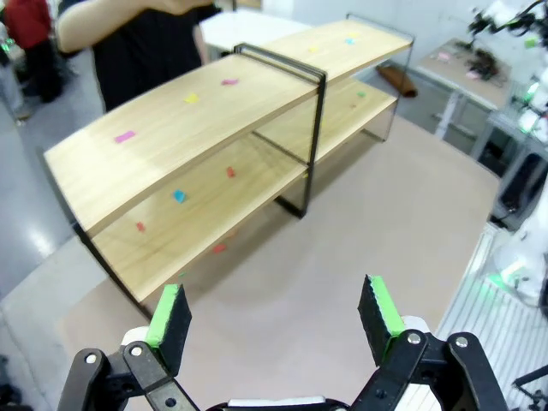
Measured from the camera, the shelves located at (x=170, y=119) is 401 mm away.
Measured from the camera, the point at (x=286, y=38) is 599 mm away.
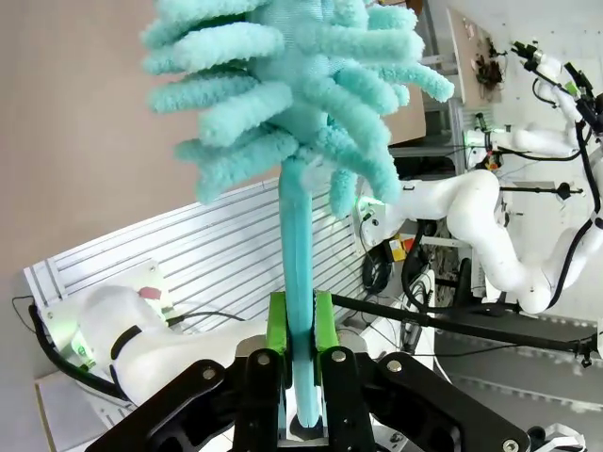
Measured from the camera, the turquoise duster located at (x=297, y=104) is 94 mm away.
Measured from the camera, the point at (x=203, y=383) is 97 mm away.
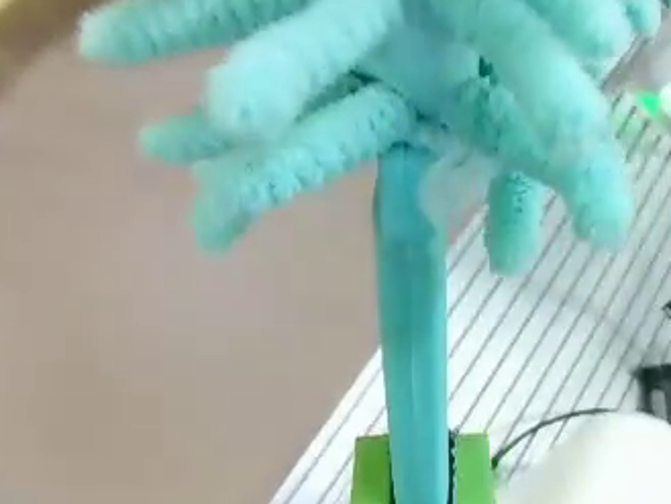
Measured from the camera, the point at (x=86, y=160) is 623 mm away.
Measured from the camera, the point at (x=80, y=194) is 615 mm away.
